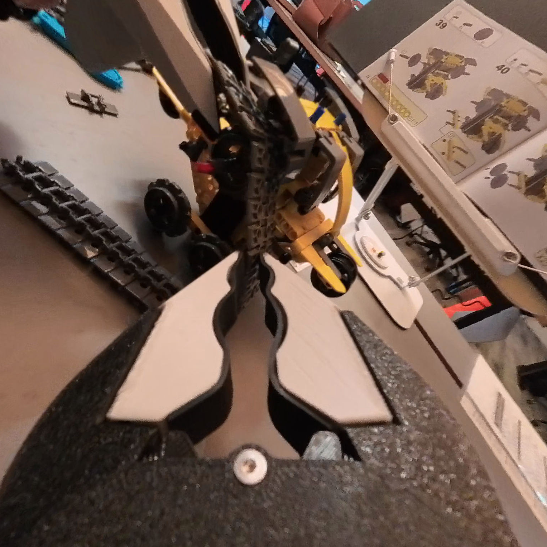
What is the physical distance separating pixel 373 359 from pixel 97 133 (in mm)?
260

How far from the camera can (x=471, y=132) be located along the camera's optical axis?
0.32 meters

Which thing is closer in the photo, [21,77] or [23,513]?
[23,513]

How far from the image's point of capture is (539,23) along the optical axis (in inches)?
12.44

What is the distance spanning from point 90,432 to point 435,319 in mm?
547

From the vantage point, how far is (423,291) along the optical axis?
553mm

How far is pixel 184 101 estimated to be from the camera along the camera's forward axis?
127 mm

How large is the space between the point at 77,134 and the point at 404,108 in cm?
33.8

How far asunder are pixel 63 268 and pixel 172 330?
0.11 meters

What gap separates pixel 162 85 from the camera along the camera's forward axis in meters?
0.19

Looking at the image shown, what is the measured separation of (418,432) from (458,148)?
34.6cm

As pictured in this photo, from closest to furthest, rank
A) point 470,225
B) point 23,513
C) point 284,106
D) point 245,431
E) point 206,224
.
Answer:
point 23,513
point 284,106
point 245,431
point 206,224
point 470,225

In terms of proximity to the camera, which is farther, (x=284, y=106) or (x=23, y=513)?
(x=284, y=106)

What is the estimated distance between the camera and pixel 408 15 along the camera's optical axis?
1.217 ft

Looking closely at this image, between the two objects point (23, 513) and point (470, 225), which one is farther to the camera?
point (470, 225)

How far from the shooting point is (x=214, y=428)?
73mm

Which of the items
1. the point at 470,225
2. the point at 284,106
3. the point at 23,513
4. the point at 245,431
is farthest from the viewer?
the point at 470,225

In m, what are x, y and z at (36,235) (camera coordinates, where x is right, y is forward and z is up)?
(-0.131, 0.151, 0.021)

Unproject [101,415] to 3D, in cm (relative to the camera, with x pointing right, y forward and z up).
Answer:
(-3.8, 6.1, -3.2)

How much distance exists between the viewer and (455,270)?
4.47m

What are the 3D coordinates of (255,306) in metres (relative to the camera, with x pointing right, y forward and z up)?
(-0.016, 0.234, -0.027)

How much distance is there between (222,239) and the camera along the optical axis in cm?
18.8

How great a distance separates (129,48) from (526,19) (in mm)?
409
